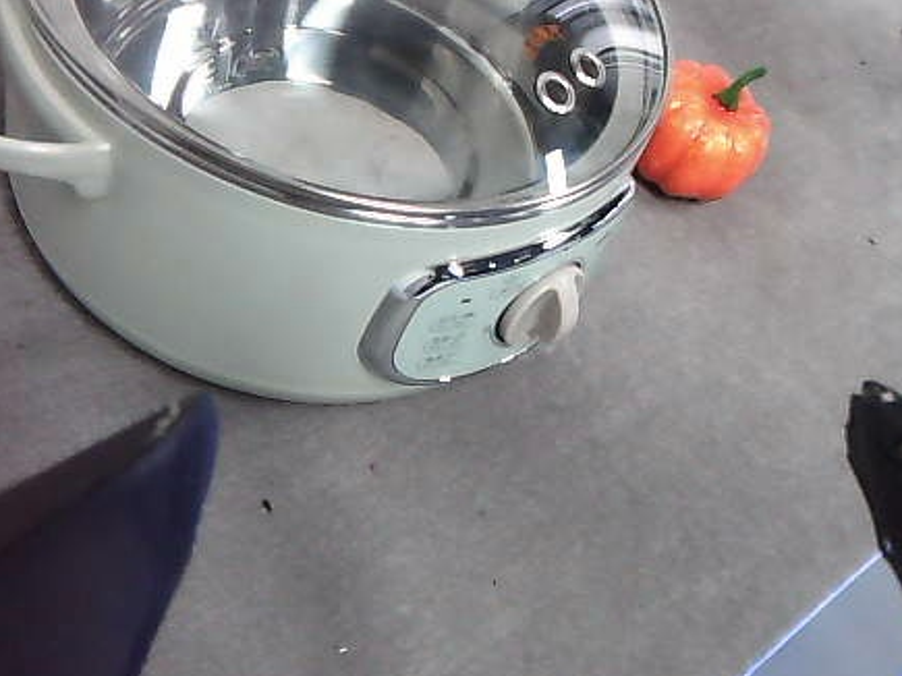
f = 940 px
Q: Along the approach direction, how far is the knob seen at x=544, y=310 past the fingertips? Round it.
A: 20 cm
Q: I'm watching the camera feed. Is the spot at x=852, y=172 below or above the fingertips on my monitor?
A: above
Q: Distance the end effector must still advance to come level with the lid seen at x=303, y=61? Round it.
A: 36 cm
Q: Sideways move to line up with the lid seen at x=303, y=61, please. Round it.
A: left 12 cm
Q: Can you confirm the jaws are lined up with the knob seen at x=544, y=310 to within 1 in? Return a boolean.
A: false
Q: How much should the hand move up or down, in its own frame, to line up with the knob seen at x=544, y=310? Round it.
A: down 8 cm
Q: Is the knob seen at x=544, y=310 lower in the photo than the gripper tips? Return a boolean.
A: false
